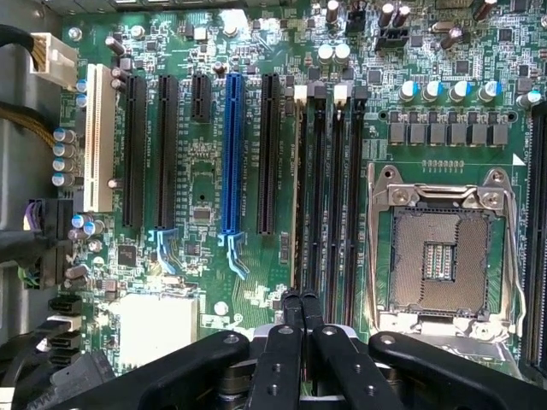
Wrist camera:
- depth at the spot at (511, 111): 17.7 cm.
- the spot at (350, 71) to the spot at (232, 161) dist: 8.3 cm.
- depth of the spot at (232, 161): 19.1 cm.
